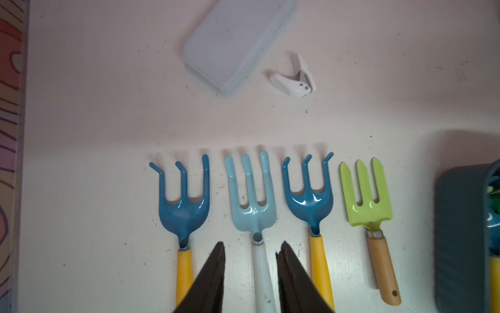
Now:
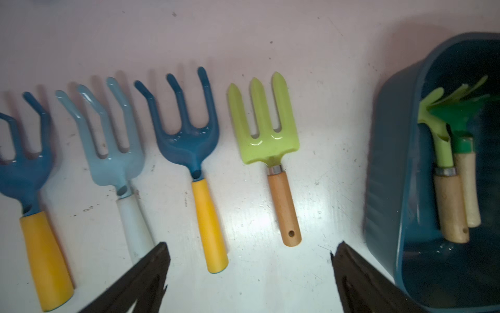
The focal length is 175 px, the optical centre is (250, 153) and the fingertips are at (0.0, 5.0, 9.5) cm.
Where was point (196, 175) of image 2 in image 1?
[315, 231]
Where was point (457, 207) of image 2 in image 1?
out of view
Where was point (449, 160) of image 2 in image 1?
out of view
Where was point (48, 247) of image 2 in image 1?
[190, 280]
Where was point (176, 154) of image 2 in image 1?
[300, 212]
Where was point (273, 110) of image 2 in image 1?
[372, 185]
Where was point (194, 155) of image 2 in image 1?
[311, 214]
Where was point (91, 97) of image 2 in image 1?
[244, 162]
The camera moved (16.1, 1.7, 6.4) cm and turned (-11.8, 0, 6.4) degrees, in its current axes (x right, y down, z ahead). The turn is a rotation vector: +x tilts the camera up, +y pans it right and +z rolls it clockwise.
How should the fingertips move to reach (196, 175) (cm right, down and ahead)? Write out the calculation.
In image 1: (315, 231)
Lens distortion: small
Without the rotation = (315, 231) rotated by (11.8, 0, -6.4) degrees = (317, 184)
Parallax in x = 317 - 196 = 121 px
Pixels from centre = 317 - 250 = 67 px
Depth = (focal length · move right - pixels from centre · move ahead) / parallax = (175 · 16.1 - 67 · 6.4) / 121 = (2817.5 - 428.8) / 121 = 2388.7 / 121 = 19.7 cm
Right of the camera ≈ -6.1 cm
Down from the camera ≈ 2.3 cm
From the fingertips = (right, down, depth) - fingertips = (-6.1, 2.3, 19.7) - (0.0, 5.0, 9.5) = (-6.1, -2.7, 10.2) cm
Between the fingers? no
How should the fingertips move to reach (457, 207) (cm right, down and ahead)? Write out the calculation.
In image 1: out of view, so can't triangulate
Depth by eye ≈ 20.3 cm
Right of the camera ≈ 24.1 cm
Down from the camera ≈ 5.8 cm
From the fingertips = (right, down, depth) - fingertips = (24.1, 5.8, 20.3) - (0.0, 5.0, 9.5) = (24.1, 0.8, 10.8) cm
Between the fingers? no
